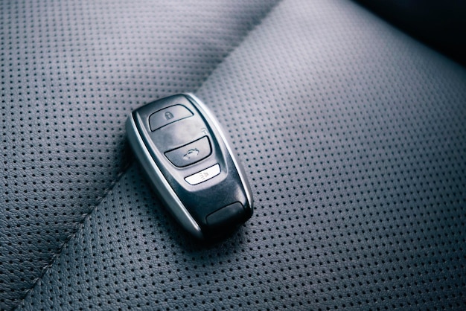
Ignore everything else; how wide is the car key fob at (191,165), in cm?

4.1 cm.

Give the depth of the car key fob at (191,165) relative to the camera. Answer in cm.

26.9 cm.

real length of the car key fob at (191,165), in cm?

7.1 cm.

